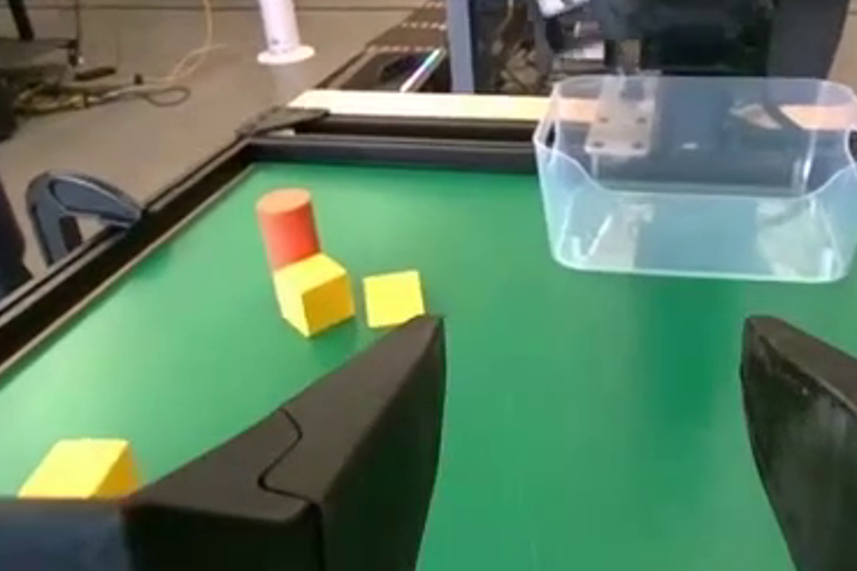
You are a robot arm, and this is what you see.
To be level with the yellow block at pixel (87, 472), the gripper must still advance 13.9 cm.
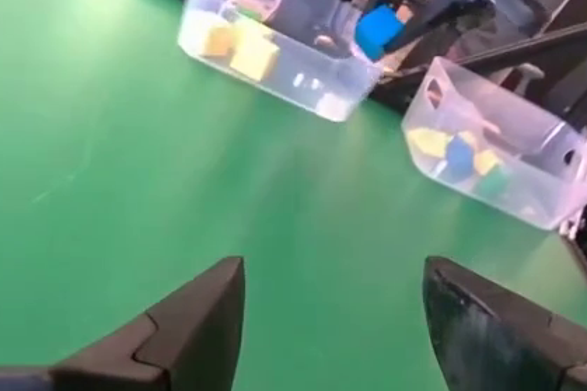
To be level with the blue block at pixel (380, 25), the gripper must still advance 29.6 cm.
